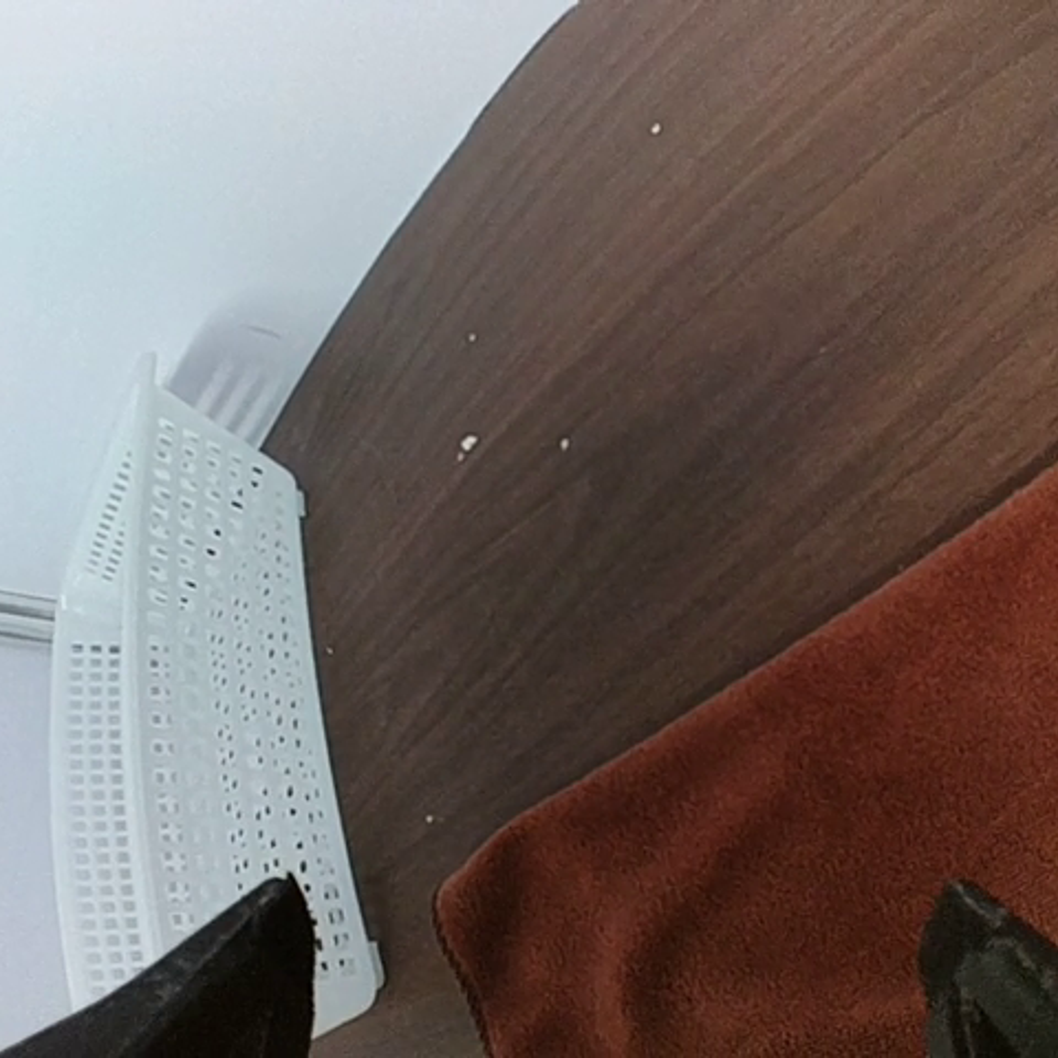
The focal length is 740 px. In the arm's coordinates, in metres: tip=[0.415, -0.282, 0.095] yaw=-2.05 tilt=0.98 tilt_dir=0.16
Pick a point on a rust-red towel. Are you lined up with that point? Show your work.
Rust-red towel: at (1054, 717)
Going straight down, the gripper lands at: (847, 870)
Gap right in the picture ~ 0.047 m
Gap up in the picture ~ 0.029 m
Picture right, in the arm's axes = (cos(yaw), sin(yaw)) = (cos(-2.05), sin(-2.05)) = (-0.461, -0.887)
Picture up, in the arm's axes = (-sin(yaw), cos(yaw)) = (0.887, -0.461)
Move = gap right * picture right + gap up * picture up = 0.047 * (-0.461, -0.887) + 0.029 * (0.887, -0.461) = (0.004, -0.055) m
Goal = tip + move = (0.415, -0.282) + (0.004, -0.055) = (0.419, -0.337) m
Length of the move = sqrt(0.004**2 + (-0.055)**2) = 0.055 m
Lined up (within 0.02 m)? 0.055 >= 0.02, so no
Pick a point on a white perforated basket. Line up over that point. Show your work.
White perforated basket: at (190, 765)
Going straight down, the gripper lands at: (847, 870)
Gap right in the picture ~ -0.202 m
Gap up in the picture ~ 0.017 m
Picture right, in the arm's axes = (cos(yaw), sin(yaw)) = (cos(-2.05), sin(-2.05)) = (-0.461, -0.887)
Picture up, in the arm's axes = (-sin(yaw), cos(yaw)) = (0.887, -0.461)
Move = gap right * picture right + gap up * picture up = -0.202 * (-0.461, -0.887) + 0.017 * (0.887, -0.461) = (0.108, 0.171) m
Goal = tip + move = (0.415, -0.282) + (0.108, 0.171) = (0.523, -0.111) m
Length of the move = sqrt(0.108**2 + 0.171**2) = 0.202 m
Lined up to begin with (within 0.02 m)? 0.202 >= 0.02, so no
